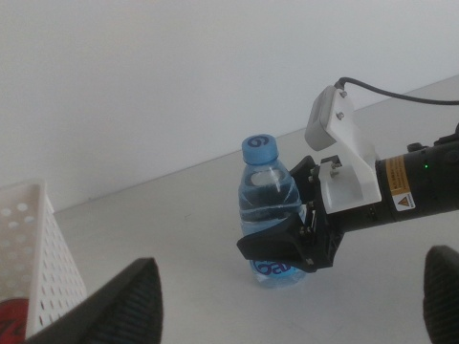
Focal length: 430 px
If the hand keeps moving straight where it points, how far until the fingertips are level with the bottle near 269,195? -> Approx. 26.2cm.
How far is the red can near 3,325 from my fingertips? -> Approx. 37.3cm.
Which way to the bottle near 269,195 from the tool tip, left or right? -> Left.
